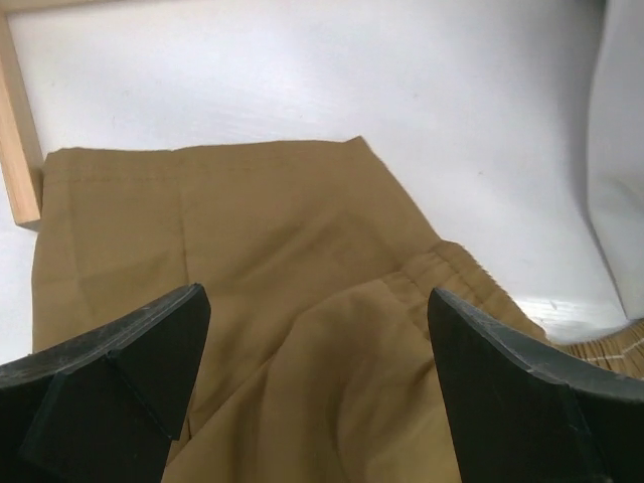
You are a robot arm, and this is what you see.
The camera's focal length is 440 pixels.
Query: Is point column 453, row 219 out past 23 cm from the camera? Return a boolean.
Result: true
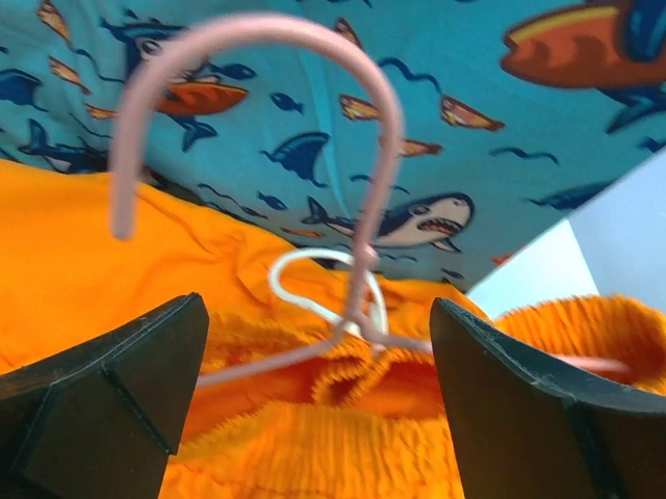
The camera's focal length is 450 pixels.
Query: Is point column 276, row 230 out past 40 cm from the camera? Return a boolean.
Result: false
